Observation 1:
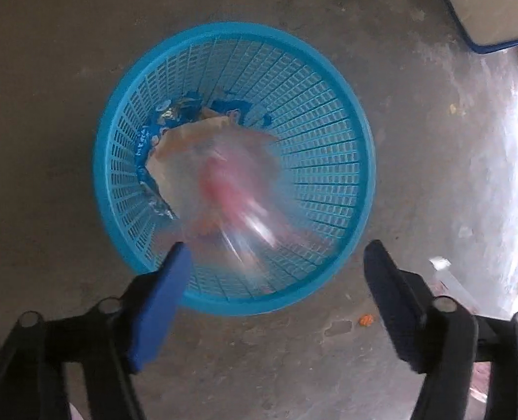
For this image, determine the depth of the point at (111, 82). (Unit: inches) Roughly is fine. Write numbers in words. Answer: fifteen inches
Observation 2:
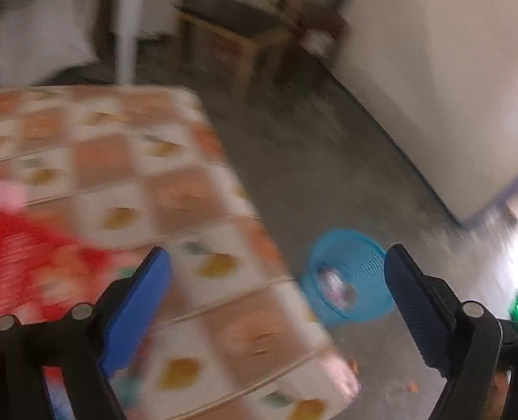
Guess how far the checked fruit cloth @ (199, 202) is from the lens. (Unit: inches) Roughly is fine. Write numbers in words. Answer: sixteen inches
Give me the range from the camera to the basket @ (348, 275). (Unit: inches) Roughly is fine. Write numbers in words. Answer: thirty-four inches
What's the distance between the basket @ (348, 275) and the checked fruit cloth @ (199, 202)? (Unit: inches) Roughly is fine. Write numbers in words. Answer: twenty-four inches
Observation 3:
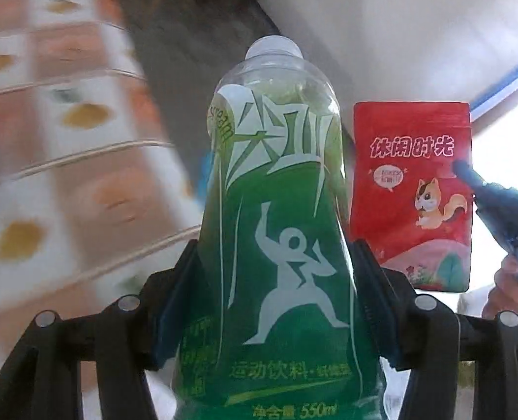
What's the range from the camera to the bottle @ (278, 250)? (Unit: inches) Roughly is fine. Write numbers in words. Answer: four inches
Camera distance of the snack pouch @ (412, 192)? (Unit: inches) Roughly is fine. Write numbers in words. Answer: eleven inches
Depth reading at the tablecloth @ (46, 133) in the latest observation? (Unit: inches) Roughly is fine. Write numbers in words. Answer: nine inches
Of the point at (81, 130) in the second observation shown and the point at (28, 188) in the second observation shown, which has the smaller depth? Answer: the point at (28, 188) in the second observation shown
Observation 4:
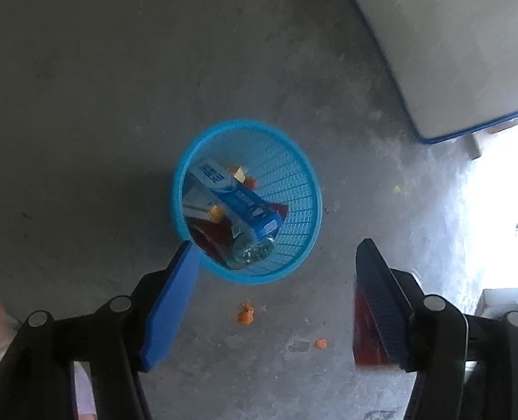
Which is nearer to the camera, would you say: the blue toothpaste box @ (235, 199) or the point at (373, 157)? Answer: the blue toothpaste box @ (235, 199)
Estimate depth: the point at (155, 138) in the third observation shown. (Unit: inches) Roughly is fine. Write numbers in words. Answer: eleven inches
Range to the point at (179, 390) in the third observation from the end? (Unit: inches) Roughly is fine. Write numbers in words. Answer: ten inches
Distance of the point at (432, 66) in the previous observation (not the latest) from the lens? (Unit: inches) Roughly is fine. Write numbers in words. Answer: forty-two inches
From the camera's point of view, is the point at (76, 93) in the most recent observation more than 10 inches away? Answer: yes
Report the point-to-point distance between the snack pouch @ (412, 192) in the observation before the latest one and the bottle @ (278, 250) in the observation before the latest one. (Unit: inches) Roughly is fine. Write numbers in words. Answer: ten inches
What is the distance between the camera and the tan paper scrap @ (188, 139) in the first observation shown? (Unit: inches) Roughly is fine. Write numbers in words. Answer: thirteen inches
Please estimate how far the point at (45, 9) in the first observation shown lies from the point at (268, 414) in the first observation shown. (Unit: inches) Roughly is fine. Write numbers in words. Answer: thirty-four inches
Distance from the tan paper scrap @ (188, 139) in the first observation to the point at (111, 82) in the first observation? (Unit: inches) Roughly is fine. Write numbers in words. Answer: seven inches
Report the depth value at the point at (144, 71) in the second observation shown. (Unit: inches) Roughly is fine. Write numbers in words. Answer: fifty-two inches
